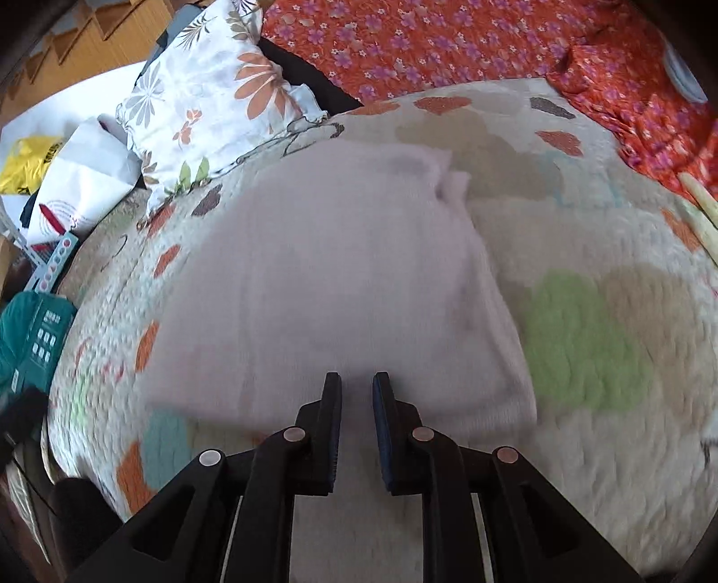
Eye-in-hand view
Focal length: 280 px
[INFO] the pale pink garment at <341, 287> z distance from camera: 15.7 centimetres
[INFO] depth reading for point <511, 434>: 10.1 centimetres
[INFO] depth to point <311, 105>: 40.1 centimetres
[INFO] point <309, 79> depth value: 37.8 centimetres
